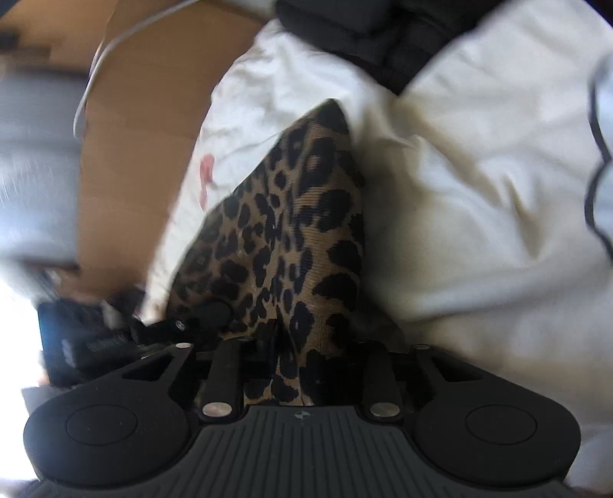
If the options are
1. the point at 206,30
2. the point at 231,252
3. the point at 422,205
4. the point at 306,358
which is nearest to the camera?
the point at 306,358

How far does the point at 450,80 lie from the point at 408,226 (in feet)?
0.264

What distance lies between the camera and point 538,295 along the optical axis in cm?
7.5

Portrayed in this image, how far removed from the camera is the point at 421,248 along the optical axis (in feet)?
0.384

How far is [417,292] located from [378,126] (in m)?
0.081

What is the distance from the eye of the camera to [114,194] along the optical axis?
1.598 feet

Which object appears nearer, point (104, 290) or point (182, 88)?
point (182, 88)

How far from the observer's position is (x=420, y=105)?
4.84 inches

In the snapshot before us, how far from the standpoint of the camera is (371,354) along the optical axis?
8.5cm

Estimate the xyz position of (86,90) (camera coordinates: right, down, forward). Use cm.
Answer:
(-31.0, -24.1, 26.2)

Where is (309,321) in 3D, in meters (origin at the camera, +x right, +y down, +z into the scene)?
(0.002, 0.020, 0.093)

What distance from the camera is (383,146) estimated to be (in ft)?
0.422

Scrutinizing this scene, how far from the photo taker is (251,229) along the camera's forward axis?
0.185 m

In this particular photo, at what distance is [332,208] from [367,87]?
84 mm

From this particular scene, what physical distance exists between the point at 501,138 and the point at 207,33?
379 mm

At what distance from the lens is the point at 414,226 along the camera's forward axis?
121 mm

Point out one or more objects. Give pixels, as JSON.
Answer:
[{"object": "thin white cable", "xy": [95, 72]}]

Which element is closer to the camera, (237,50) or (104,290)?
(237,50)
